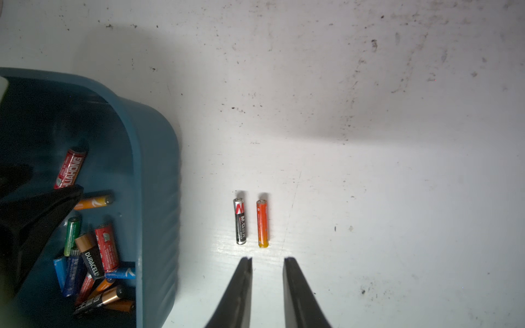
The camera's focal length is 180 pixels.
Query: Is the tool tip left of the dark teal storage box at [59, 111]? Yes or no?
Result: no
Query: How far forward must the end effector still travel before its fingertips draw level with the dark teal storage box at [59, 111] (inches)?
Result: 5.0 inches
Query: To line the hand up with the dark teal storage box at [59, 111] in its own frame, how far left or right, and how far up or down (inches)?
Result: left: 8.3 inches and up: 1.9 inches
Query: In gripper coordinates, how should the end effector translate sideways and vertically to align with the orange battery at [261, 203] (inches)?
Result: left: 0.1 inches and down: 0.8 inches
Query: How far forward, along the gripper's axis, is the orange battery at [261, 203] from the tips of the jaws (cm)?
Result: 7.7 centimeters
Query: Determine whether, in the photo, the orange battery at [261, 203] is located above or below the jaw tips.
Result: above
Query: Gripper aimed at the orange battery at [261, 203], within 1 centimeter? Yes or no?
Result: no
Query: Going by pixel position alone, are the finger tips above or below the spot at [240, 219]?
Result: below
